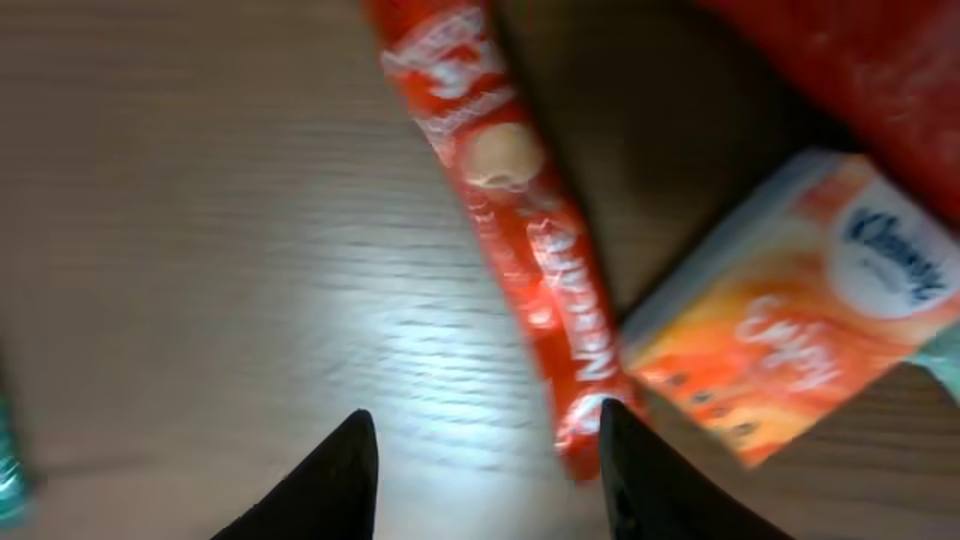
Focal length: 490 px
- Pushed sideways the short way to the frame's border, which border does the red wrapper near (870, 60) hit, right or left?
- right
- If the red Nescafe stick near (518, 194) were mistakenly moved to exactly where the red wrapper near (870, 60) is, would it shift to the right or left?
- right
- Assuming the lens faces south, is the orange Kleenex pack near (795, 344) east or west of the red Nescafe stick near (518, 194)?
- west
- If this photo were flipped upside down, would the red wrapper near (870, 60) appear below the orange Kleenex pack near (795, 344)?
- yes
